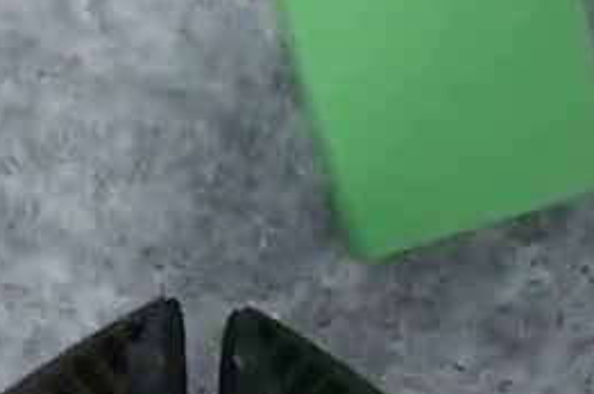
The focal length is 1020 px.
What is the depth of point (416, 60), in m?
0.123
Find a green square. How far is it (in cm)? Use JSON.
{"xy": [454, 84], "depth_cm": 12.3}
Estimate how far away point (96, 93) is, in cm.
13.0
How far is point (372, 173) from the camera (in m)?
0.123
